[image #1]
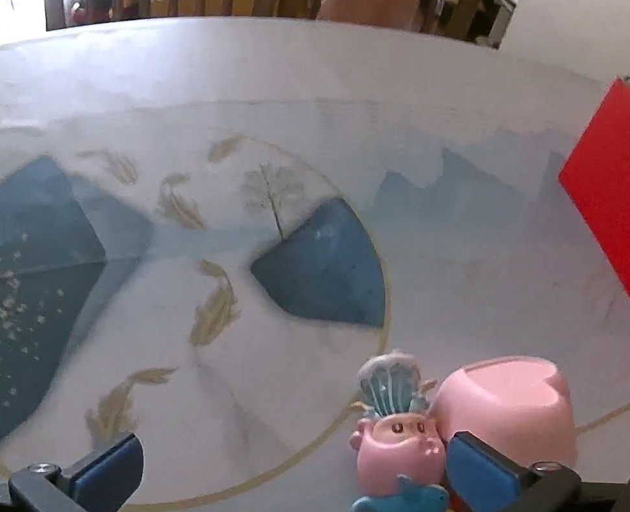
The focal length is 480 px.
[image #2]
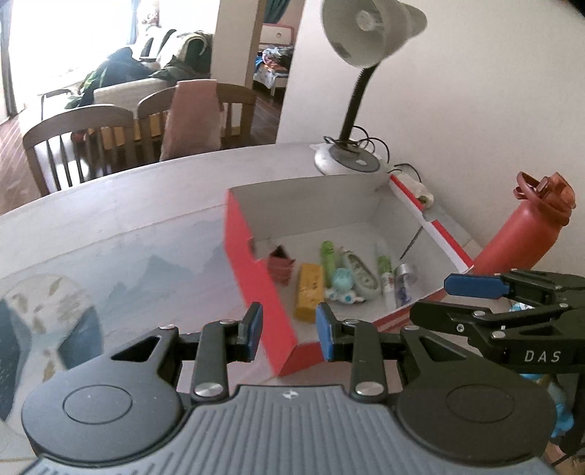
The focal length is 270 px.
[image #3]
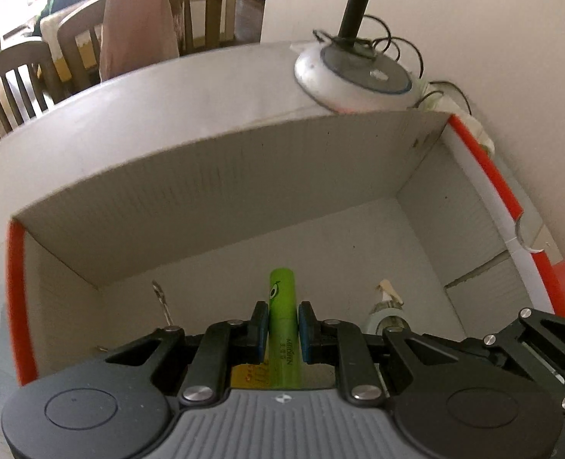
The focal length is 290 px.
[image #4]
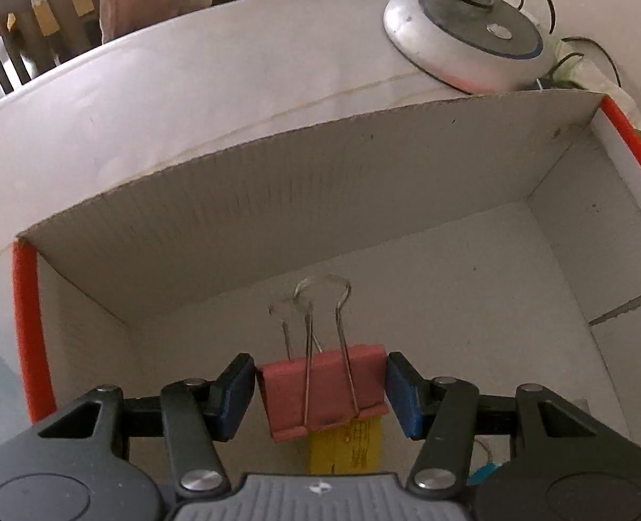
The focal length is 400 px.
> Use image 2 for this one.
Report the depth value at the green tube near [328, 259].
39.2 centimetres
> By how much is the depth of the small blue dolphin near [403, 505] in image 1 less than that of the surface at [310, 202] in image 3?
5.3 centimetres
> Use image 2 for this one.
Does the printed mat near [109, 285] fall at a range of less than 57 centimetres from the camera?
Yes
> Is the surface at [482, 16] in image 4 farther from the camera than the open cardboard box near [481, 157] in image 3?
Yes
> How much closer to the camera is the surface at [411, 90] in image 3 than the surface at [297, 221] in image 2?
11.0 centimetres
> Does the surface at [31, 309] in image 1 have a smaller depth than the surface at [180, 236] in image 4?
No
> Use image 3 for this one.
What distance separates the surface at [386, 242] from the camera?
23.2 centimetres
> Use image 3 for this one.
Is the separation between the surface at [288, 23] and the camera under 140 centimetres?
Yes
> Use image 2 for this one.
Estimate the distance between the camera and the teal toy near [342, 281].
34.5 centimetres
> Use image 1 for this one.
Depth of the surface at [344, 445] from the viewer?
18.7 centimetres
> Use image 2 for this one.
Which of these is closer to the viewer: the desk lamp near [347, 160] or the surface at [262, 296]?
The surface at [262, 296]
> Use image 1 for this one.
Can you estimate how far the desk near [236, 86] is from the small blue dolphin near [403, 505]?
31.8 centimetres
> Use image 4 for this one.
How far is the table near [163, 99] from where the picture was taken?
27.0 centimetres
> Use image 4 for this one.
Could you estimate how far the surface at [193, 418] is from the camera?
8.1 centimetres
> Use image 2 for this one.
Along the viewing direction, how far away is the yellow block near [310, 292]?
33.1 centimetres
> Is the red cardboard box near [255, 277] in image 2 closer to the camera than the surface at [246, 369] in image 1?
No
